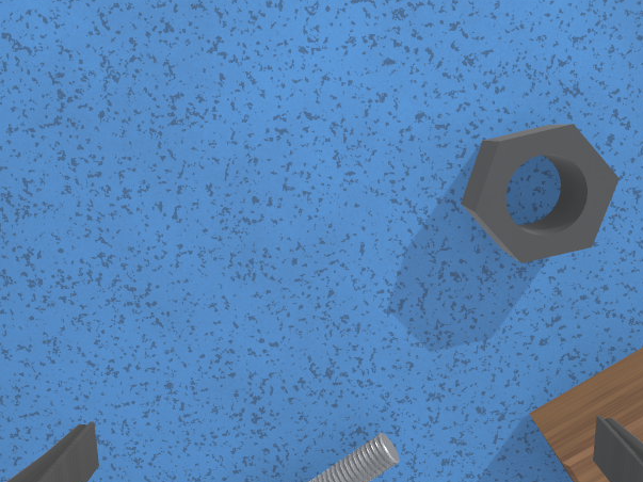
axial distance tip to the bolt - 3.6 cm
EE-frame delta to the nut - 6.1 cm to the right; 4.5 cm up; 3.9 cm forward
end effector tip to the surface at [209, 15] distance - 11.3 cm
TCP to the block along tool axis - 3.2 cm
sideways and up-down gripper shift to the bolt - 0.2 cm to the right; 3.2 cm down
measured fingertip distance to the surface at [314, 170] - 7.3 cm
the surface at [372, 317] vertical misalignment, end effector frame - 1.1 cm up
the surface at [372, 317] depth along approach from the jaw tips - 4.9 cm
